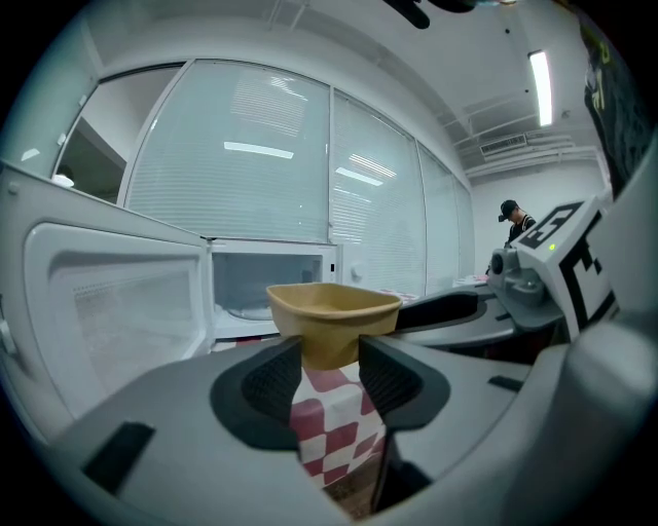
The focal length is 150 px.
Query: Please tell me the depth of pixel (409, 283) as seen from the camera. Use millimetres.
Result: 1247 mm.
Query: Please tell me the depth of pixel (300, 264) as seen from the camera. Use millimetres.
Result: 609 mm.
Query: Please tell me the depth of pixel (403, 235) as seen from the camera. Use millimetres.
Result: 1192 mm.
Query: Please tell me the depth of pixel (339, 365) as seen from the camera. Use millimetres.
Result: 114 mm.
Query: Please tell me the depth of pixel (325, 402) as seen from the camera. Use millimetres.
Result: 185 mm.
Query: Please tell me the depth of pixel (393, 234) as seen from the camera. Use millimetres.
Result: 1127 mm.
